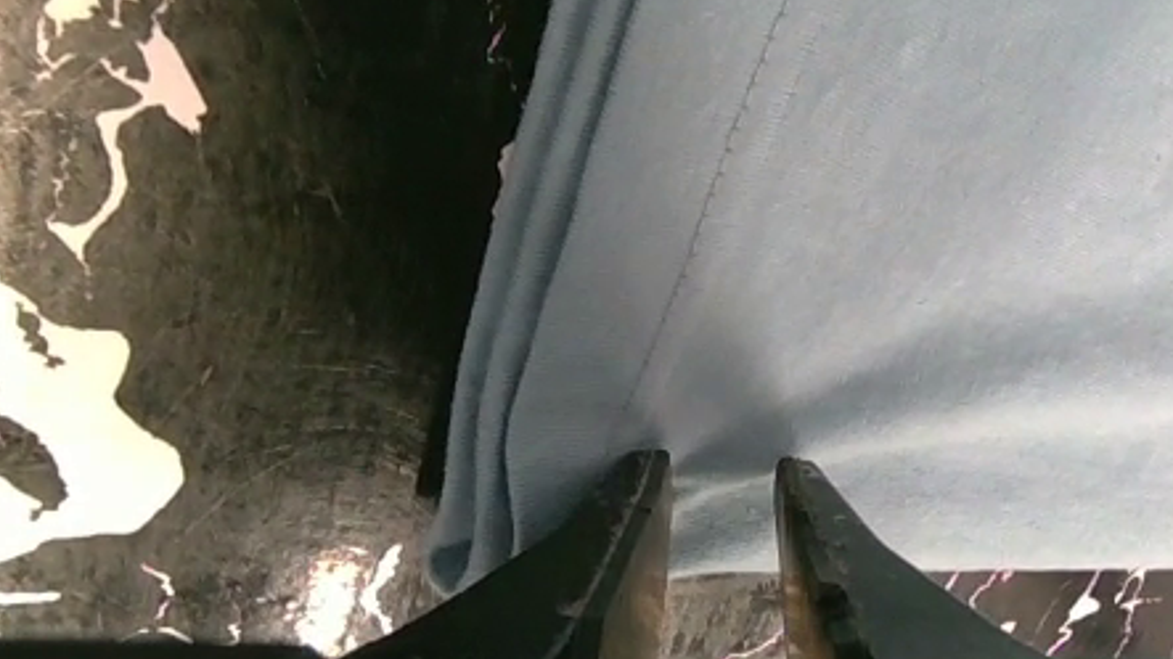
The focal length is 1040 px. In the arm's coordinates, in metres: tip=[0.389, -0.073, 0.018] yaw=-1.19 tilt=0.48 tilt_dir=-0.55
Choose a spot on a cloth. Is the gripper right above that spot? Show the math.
Cloth: pixel (1047, 133)
Going straight down, the gripper lands at: (696, 448)
Offset right in the image ≈ 0.055 m
Offset up in the image ≈ 0.043 m
Image right, in the arm's axes = (cos(yaw), sin(yaw)) = (cos(-1.19), sin(-1.19)) = (0.372, -0.928)
Image up, in the arm's axes = (-sin(yaw), cos(yaw)) = (0.928, 0.372)
Move = offset right × image right + offset up × image up = 0.055 × (0.372, -0.928) + 0.043 × (0.928, 0.372) = (0.060, -0.035) m
Goal = tip + move = (0.389, -0.073) + (0.060, -0.035) = (0.449, -0.108) m
Distance to move = √(0.060² + (-0.035)²) = 0.069 m
Lined up (within 0.02 m)? 0.069 ≥ 0.02, so no
